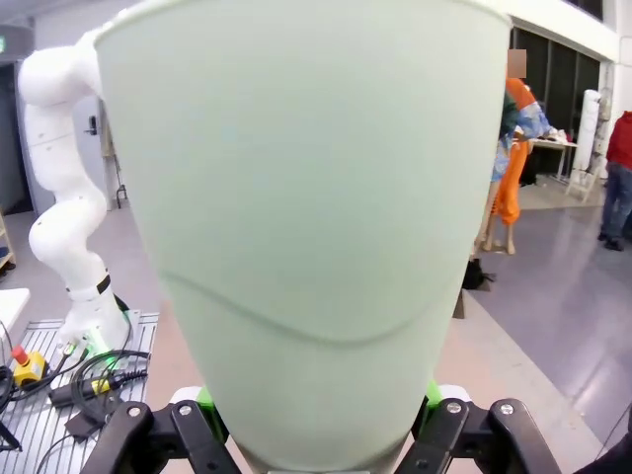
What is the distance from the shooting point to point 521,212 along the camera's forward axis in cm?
353.7

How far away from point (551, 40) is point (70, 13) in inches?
253.64

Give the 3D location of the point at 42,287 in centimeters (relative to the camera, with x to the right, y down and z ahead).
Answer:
(-205.0, 30.2, 208.0)

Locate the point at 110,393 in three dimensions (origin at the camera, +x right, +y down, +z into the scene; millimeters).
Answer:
(-460, 321, 647)

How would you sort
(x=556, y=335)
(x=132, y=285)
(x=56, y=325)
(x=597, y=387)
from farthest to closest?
(x=132, y=285)
(x=556, y=335)
(x=597, y=387)
(x=56, y=325)

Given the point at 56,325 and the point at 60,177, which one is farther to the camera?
the point at 56,325

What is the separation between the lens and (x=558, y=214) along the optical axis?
3.562 metres

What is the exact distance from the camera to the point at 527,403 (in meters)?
1.387

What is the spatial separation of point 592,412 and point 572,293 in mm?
1147

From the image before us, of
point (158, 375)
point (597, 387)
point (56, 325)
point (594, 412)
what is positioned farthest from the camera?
point (597, 387)

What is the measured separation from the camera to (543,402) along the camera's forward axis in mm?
1378

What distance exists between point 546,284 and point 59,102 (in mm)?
2867

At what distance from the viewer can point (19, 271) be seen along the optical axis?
88.63 inches

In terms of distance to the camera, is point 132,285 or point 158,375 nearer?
point 158,375

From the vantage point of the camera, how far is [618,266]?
2.525 meters

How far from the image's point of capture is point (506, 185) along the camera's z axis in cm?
241.0

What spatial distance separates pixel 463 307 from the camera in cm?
207.7

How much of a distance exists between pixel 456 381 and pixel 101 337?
30.48 inches

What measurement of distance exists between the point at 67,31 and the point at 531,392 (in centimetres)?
488.5

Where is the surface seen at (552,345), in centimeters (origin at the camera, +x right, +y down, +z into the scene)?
(135.7, 57.3, 173.4)

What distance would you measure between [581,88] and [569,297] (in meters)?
4.703

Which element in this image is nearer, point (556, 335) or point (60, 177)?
point (60, 177)

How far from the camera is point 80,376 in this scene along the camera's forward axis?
25.42 inches
